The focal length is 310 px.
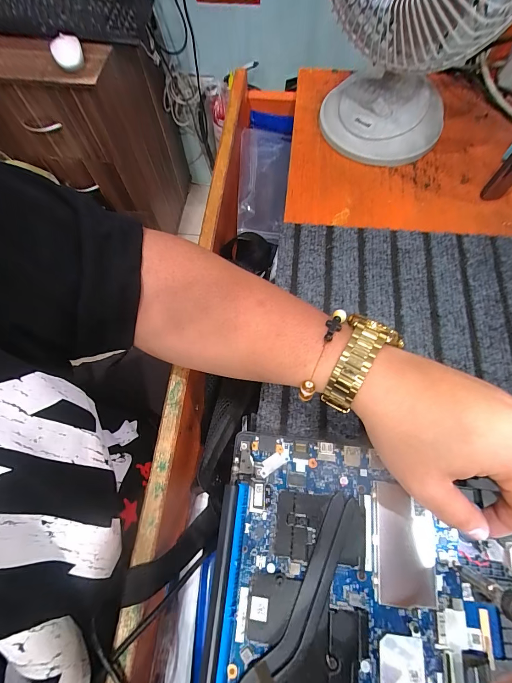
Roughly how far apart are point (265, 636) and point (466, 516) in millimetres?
157

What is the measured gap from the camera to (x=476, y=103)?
43.6 cm

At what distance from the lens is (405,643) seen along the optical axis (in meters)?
0.209

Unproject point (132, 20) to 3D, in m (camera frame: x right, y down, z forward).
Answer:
(-0.336, -0.875, 0.843)

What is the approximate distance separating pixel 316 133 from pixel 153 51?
0.967 m

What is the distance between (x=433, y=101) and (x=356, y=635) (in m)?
0.560

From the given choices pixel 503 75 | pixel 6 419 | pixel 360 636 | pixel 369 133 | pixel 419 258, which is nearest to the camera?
pixel 6 419

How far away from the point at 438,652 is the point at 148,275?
0.336 m

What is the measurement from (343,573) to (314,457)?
8.0 cm

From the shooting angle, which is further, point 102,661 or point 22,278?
point 102,661

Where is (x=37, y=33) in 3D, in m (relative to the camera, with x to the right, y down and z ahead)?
(-0.599, -0.845, 0.849)

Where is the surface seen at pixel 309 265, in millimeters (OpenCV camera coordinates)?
(58, -82, 335)

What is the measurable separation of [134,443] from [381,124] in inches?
19.32

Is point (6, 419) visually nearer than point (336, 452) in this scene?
Yes

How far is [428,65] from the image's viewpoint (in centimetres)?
31.8

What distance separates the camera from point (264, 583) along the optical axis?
223 mm

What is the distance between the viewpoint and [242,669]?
0.206 m

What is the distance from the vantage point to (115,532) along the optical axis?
0.257 m

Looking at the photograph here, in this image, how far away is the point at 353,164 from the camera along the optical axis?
392 mm

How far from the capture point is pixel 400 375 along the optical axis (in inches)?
7.95

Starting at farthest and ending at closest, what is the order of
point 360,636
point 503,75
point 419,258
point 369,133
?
point 503,75, point 369,133, point 419,258, point 360,636

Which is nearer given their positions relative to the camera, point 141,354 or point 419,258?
point 419,258

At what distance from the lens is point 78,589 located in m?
0.235
